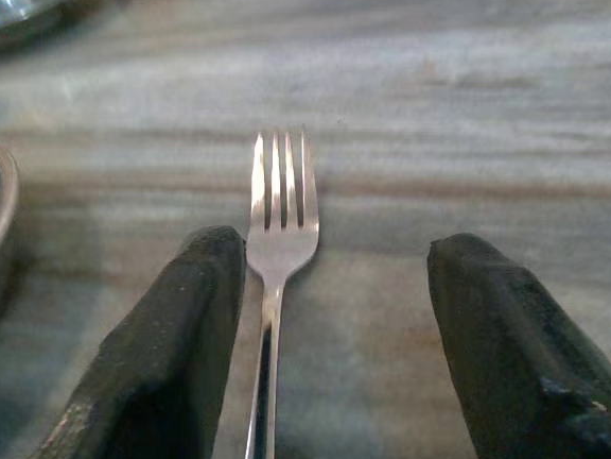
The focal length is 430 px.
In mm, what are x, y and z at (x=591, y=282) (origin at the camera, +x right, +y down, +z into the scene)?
(73, 13, 111)

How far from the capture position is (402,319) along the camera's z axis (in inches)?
4.42

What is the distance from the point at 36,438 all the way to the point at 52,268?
59mm

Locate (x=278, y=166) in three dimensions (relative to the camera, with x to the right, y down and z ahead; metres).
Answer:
(-0.010, -0.023, 0.159)

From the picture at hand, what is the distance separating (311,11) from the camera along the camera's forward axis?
281 mm

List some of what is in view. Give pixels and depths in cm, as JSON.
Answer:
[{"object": "fork", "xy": [278, 220], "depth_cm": 14.3}]

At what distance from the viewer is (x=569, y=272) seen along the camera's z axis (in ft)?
0.373

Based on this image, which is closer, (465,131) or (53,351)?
(53,351)

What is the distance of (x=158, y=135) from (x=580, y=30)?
0.204 meters

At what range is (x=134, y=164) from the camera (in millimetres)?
185

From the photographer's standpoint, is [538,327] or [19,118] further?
[19,118]

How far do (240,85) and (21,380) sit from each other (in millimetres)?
161

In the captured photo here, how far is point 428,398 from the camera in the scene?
0.318ft

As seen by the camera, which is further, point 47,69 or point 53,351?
point 47,69

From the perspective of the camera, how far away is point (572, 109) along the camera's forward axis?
0.161 metres

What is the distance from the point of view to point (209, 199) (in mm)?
160

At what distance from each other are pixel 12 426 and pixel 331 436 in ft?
0.266

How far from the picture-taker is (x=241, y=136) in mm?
187
